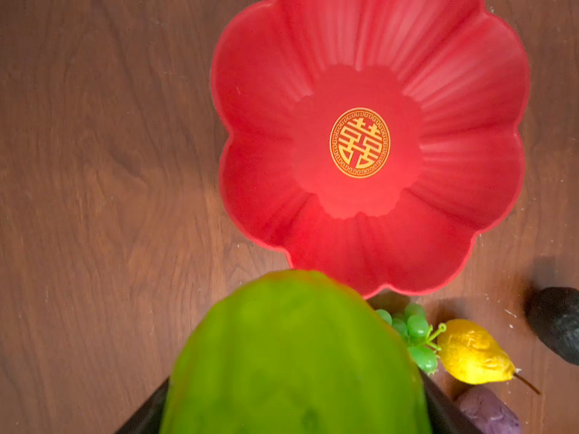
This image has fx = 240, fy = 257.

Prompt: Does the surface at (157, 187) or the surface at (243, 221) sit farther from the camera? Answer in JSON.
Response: {"result": "surface at (157, 187)"}

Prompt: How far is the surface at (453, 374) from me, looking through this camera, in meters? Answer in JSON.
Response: {"result_m": 0.230}

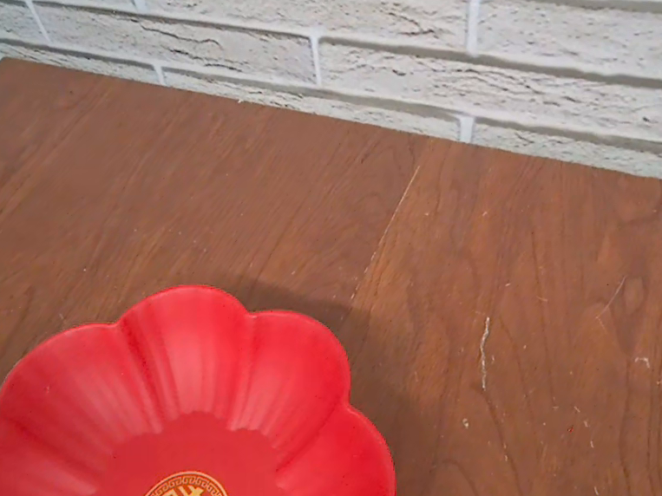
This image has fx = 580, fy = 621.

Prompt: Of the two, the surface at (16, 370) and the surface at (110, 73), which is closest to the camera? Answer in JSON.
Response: {"result": "surface at (16, 370)"}

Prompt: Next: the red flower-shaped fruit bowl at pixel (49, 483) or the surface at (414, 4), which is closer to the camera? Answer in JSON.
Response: {"result": "red flower-shaped fruit bowl at pixel (49, 483)"}

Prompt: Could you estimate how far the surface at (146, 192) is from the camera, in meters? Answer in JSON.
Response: {"result_m": 0.535}

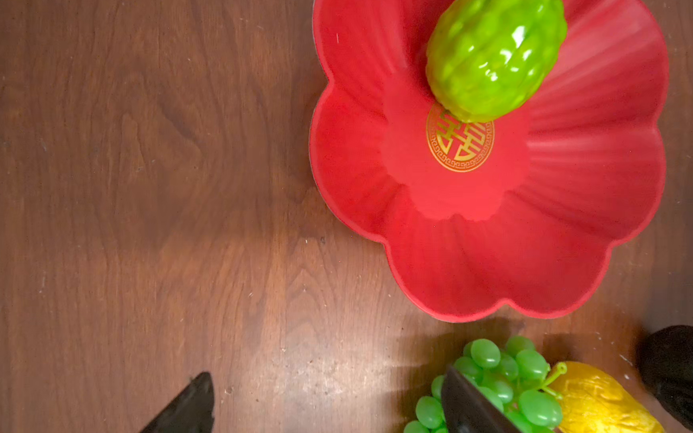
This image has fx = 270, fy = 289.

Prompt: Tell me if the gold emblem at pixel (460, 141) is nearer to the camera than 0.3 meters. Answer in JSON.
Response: {"result": true}

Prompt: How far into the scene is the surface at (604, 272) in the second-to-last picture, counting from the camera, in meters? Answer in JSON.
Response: {"result_m": 0.403}

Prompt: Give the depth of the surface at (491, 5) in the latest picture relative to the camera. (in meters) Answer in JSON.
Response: {"result_m": 0.153}

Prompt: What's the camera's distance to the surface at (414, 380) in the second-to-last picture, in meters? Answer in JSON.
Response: {"result_m": 0.372}

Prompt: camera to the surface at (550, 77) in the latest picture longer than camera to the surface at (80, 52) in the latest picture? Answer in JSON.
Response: {"result": true}

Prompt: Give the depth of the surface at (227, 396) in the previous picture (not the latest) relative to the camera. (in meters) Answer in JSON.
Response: {"result_m": 0.371}

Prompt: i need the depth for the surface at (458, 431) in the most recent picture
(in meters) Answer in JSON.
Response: {"result_m": 0.082}

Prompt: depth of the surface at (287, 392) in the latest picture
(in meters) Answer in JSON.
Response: {"result_m": 0.184}

